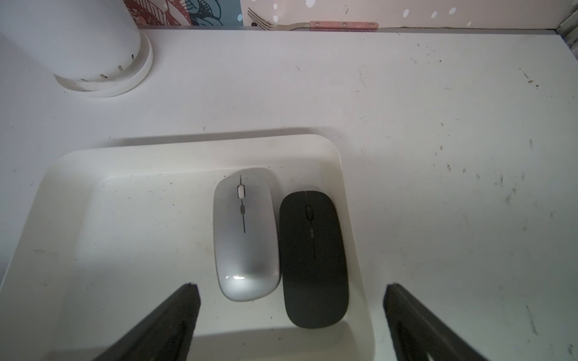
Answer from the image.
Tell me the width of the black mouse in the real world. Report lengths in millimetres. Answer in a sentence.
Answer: I'd put it at 57 mm.
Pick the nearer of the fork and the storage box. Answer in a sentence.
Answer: The closer one is the storage box.
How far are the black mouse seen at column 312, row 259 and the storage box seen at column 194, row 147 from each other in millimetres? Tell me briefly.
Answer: Roughly 151 mm in a straight line.
